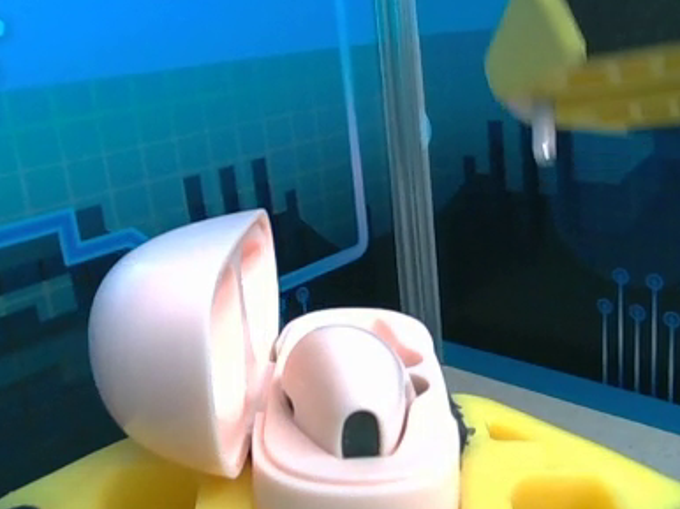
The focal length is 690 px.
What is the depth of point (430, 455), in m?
0.06
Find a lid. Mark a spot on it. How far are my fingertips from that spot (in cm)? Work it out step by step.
Where the fingertips would meet: at (358, 437), depth: about 9.3 cm
Lid: at (185, 309), depth: about 6.4 cm
Ahead = object depth - fingertip depth = 6.4 - 9.3 = -2.9 cm
Right of the fingertips: about -1.6 cm
Down from the fingertips: about -2.3 cm
Total distance = sqrt(ahead^2 + right^2 + down^2) = sqrt((-2.9)^2 + (-1.6)^2 + (-2.3)^2) = 4.0 cm
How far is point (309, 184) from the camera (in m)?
0.80
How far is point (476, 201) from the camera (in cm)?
86.0
